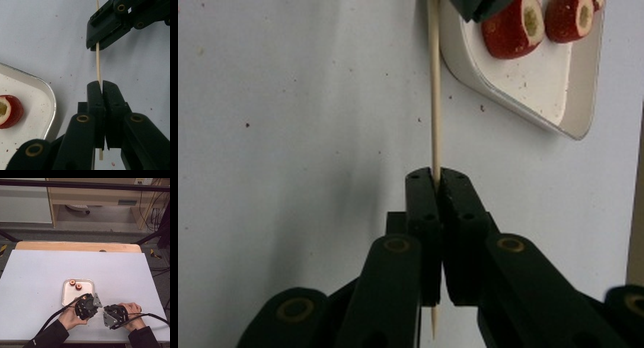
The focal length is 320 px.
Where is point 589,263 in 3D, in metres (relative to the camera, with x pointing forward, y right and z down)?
(0.284, 0.160, 0.080)

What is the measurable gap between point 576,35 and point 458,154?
11.4 cm

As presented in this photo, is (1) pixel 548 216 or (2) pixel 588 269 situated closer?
(1) pixel 548 216

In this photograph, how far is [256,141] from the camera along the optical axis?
0.294ft

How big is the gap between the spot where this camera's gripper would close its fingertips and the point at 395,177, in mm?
20

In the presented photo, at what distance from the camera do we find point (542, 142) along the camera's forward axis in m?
0.21

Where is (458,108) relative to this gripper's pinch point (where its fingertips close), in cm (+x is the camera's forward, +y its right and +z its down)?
(3.8, 1.5, -3.8)

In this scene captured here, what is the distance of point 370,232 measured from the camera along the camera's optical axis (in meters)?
0.12

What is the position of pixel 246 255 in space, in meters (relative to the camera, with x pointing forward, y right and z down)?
(0.089, -0.047, 0.023)

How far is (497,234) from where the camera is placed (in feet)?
0.23

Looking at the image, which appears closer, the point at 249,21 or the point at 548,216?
the point at 249,21

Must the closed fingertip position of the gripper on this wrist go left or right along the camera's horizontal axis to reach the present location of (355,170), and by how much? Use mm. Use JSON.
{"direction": "left", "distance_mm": 28}

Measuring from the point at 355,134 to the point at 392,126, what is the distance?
1.8cm

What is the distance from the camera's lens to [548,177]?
0.22 metres

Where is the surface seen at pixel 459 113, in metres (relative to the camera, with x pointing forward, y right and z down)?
(0.151, 0.023, -0.029)

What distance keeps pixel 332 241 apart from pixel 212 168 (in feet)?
0.14

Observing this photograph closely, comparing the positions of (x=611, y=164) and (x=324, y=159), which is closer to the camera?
(x=324, y=159)

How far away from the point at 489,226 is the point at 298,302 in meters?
0.04

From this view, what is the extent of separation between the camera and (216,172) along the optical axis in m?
0.08

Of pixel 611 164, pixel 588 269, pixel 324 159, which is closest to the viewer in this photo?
pixel 324 159

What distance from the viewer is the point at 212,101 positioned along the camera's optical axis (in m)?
0.08

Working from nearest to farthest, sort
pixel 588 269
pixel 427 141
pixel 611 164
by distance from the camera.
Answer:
1. pixel 427 141
2. pixel 588 269
3. pixel 611 164

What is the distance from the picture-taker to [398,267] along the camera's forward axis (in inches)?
2.40

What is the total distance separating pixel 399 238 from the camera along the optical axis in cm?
6.9

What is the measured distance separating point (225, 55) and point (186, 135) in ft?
0.08

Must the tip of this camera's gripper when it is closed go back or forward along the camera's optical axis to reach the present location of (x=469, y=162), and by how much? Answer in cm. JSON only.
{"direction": "forward", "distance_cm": 4.6}
